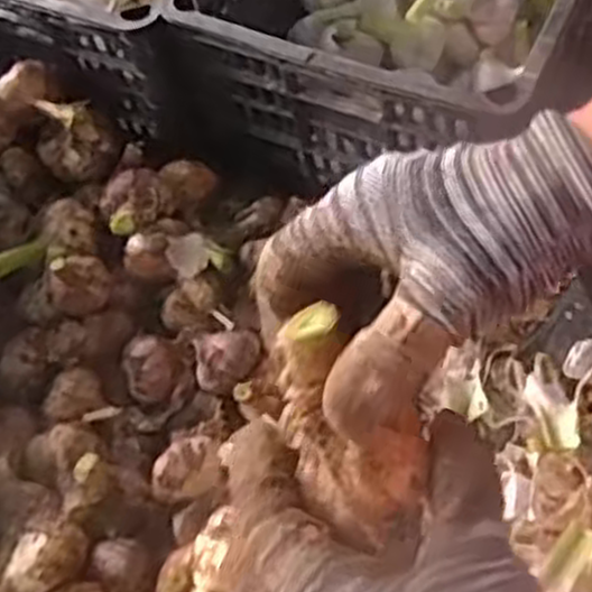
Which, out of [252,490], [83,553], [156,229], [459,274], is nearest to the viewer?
[459,274]

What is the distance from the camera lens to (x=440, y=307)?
0.873 ft

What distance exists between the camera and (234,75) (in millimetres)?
691

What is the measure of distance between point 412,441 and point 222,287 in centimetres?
43.2

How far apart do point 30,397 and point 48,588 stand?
0.508 ft

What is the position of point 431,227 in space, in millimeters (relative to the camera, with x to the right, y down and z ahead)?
(42, -21, 274)

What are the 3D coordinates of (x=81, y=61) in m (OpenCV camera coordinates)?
(-0.177, -0.195, 0.744)

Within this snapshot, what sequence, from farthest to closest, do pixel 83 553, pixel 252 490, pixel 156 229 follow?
1. pixel 156 229
2. pixel 83 553
3. pixel 252 490

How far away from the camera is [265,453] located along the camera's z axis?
30.4cm

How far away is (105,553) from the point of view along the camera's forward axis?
64.1 cm

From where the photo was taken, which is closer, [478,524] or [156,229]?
[478,524]

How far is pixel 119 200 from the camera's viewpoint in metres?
0.749

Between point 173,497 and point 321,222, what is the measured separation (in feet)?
1.359

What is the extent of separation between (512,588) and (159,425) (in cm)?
46.8

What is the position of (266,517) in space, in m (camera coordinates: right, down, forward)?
(-0.008, 0.067, 0.289)

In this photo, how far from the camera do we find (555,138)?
0.884ft

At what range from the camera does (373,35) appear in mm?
752

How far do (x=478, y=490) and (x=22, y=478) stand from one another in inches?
18.11

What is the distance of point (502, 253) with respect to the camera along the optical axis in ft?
0.868

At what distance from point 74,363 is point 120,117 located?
22.1cm

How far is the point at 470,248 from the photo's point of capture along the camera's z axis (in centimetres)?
26.6

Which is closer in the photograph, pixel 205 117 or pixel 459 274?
pixel 459 274

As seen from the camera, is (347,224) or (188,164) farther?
(188,164)
